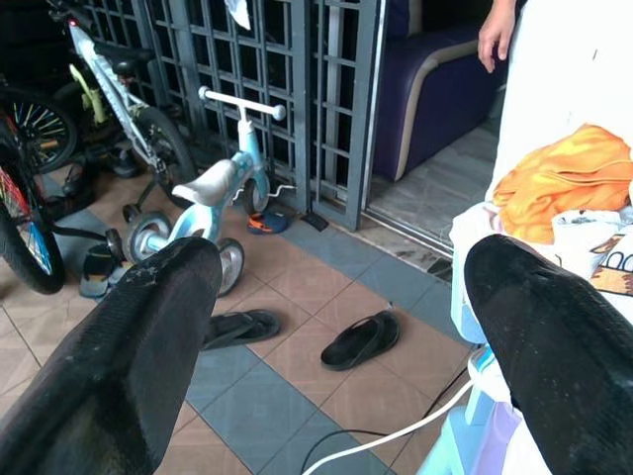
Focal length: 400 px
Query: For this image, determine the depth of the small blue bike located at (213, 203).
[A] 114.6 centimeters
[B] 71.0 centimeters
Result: A
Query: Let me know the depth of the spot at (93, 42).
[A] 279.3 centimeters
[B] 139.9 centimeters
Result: B
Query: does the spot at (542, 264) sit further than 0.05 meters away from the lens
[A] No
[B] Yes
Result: B
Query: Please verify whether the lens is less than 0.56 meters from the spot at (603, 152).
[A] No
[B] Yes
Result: B
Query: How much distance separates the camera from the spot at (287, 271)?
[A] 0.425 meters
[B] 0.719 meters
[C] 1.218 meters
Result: C
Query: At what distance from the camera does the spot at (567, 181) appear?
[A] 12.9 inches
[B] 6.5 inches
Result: A
